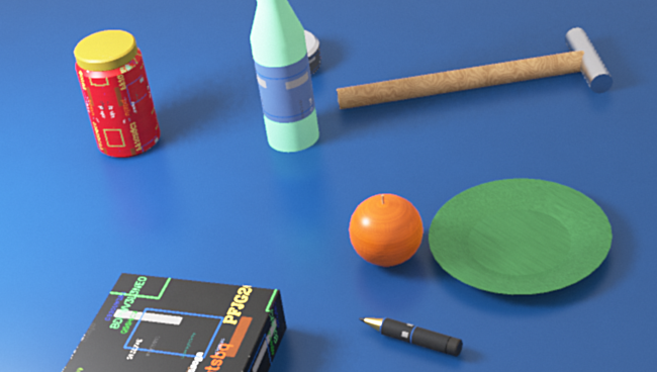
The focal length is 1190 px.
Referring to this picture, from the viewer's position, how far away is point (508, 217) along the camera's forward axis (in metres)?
1.229

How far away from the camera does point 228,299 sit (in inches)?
43.56

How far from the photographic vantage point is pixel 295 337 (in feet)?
3.706

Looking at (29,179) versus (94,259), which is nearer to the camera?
(94,259)

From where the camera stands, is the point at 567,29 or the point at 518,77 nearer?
the point at 518,77

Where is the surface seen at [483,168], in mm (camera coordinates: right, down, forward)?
(170, -19, 1308)

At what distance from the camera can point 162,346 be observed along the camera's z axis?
3.499ft

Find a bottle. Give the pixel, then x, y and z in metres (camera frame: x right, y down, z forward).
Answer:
(281,63), at (-0.051, -0.134, 1.302)

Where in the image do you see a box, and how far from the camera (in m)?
[169, 363], 1.048 m

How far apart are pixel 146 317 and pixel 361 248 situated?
8.72 inches

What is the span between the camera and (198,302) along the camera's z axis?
1108 mm

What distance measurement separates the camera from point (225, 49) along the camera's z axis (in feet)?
5.182

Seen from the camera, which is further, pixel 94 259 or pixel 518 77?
pixel 518 77

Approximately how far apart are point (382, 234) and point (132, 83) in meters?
0.373

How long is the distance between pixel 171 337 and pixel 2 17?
82.2cm

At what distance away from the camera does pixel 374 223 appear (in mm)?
1156

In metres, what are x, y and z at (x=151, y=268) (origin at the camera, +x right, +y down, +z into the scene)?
(-0.184, 0.086, 1.235)

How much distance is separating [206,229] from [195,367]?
0.856 feet

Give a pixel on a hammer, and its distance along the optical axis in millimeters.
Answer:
[487,76], 1419 millimeters

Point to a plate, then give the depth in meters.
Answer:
[520,236], 1.204 meters

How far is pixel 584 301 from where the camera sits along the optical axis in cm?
112.4
